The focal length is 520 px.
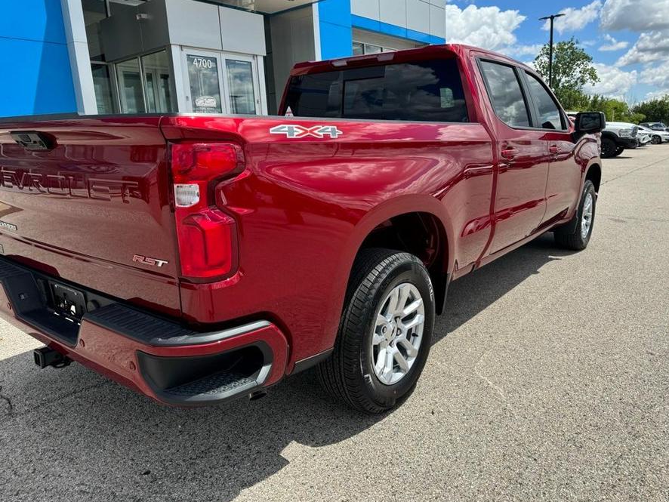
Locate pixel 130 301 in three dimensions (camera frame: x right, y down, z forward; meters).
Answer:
(-0.83, 0.21, 2.14)

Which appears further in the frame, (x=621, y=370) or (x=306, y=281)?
(x=621, y=370)

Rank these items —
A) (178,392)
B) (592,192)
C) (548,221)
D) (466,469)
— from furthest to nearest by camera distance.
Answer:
(592,192) → (548,221) → (466,469) → (178,392)

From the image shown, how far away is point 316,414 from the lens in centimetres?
278

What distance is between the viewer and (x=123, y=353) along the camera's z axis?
1.94m

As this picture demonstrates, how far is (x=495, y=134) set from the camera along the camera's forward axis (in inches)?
136

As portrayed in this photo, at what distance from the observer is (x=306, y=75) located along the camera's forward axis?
165 inches

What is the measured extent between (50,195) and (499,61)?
10.4ft

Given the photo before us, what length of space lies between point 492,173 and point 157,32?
9.35m

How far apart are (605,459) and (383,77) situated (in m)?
2.69

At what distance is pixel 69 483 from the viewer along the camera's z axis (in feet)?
7.54

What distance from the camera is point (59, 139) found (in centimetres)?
213

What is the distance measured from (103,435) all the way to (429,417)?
1.66 metres

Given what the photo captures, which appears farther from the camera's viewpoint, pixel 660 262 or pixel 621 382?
pixel 660 262

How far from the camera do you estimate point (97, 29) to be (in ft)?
38.0

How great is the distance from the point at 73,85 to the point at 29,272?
295 inches

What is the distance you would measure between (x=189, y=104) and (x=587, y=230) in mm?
8130

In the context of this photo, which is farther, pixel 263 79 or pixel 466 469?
pixel 263 79

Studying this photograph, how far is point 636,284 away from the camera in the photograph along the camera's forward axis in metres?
4.76

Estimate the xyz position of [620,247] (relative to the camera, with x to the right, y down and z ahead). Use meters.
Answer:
(3.39, -0.04, 6.19)

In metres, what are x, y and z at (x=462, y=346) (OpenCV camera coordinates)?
(0.87, 0.65, 3.57)

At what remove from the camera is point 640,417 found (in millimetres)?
2659

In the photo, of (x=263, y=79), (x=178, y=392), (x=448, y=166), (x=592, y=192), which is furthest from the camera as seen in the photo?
(x=263, y=79)
